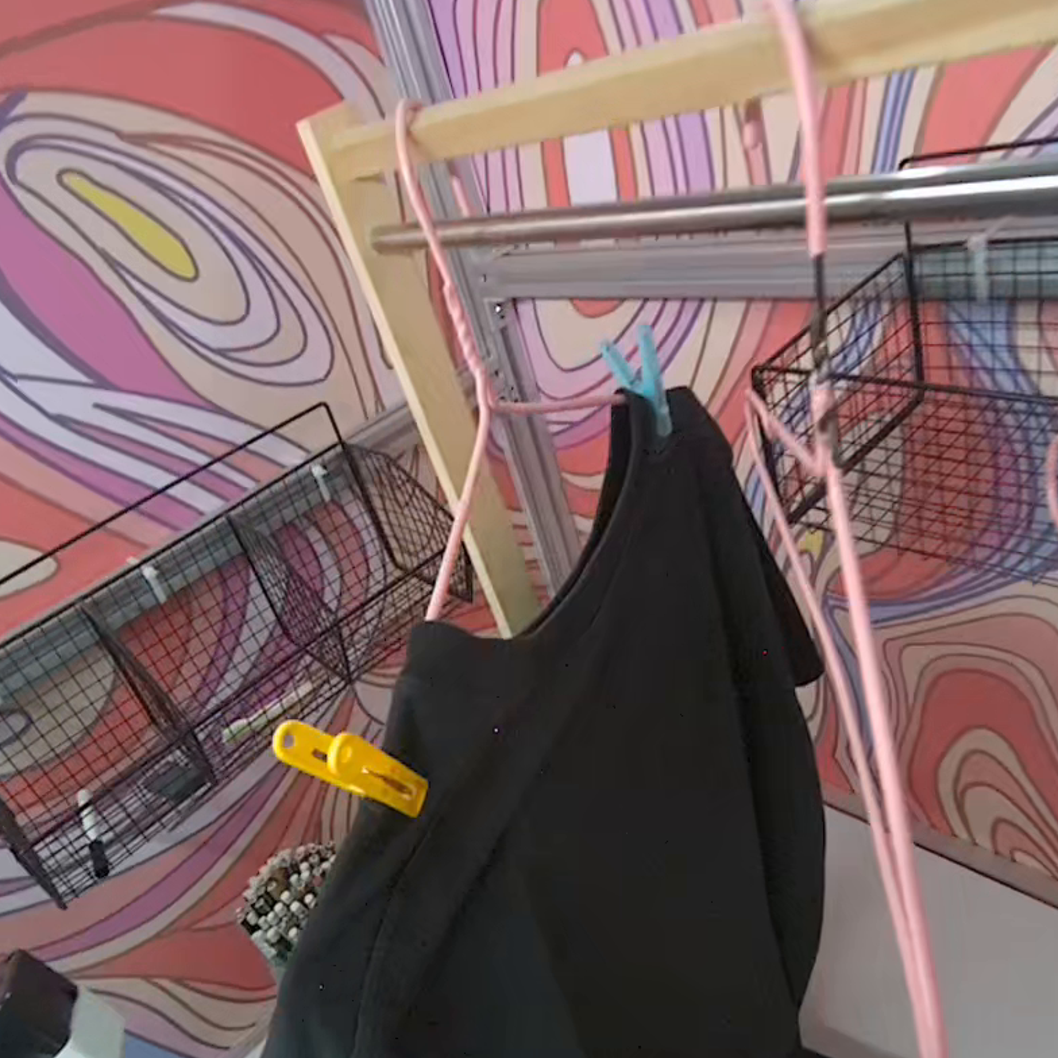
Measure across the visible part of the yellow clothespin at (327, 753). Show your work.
Real size ≈ 5.1 cm
Edge pixels: (275, 731), (426, 794)
Size in pixels = √((426 - 275)² + (794 - 731)²) = 164 px
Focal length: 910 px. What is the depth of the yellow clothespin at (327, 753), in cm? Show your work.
Distance = focal length · real size / size in pixels = 910 · 5.1 / 164 = 28.3 cm
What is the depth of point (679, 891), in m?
0.44
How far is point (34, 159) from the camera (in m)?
0.59
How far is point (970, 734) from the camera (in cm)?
72.2
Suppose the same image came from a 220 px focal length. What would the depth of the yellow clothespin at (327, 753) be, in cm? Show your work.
Distance = focal length · real size / size in pixels = 220 · 5.1 / 164 = 6.8 cm
